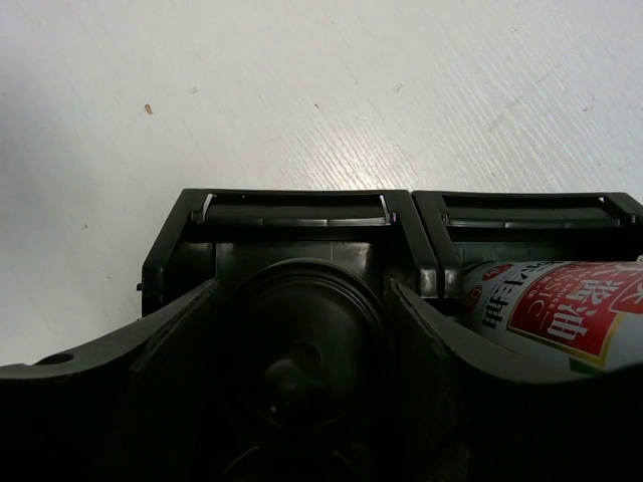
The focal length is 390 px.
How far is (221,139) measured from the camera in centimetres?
23.7

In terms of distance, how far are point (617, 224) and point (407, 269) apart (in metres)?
0.118

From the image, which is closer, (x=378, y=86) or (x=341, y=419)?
(x=341, y=419)

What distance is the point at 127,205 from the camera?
0.768 ft

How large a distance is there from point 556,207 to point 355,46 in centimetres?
15.1

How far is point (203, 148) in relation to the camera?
9.32 inches

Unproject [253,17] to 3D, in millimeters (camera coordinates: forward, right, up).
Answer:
(240, -42, 141)

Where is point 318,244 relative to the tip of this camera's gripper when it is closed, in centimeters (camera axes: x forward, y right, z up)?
(8.3, 0.5, 1.8)

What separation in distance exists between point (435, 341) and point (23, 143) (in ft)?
0.866

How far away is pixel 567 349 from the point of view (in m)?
0.112

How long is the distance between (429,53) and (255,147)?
0.123m

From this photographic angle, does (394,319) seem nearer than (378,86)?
Yes

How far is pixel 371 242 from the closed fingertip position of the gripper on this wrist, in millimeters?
67

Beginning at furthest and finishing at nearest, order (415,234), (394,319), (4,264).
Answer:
(4,264) → (415,234) → (394,319)

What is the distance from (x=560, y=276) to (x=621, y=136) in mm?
171

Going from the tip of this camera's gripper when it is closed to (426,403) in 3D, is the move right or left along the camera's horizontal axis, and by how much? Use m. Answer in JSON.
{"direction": "right", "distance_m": 0.032}

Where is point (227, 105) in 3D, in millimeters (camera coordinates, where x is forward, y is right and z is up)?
(238, -57, 86)

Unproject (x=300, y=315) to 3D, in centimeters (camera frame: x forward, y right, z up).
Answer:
(14.4, -0.8, -2.5)

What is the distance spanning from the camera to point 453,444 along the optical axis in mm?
78

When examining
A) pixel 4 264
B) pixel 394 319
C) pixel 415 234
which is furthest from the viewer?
pixel 4 264

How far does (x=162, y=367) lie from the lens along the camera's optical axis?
0.093m

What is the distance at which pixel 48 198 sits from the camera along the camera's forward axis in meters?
0.233

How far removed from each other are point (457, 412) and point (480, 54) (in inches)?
9.41

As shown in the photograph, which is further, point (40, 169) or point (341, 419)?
point (40, 169)

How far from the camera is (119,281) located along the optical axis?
0.233 meters

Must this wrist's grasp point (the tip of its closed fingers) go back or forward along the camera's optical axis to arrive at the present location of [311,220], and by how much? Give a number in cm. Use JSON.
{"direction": "forward", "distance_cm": 4.5}

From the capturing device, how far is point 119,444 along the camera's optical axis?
7.4 centimetres
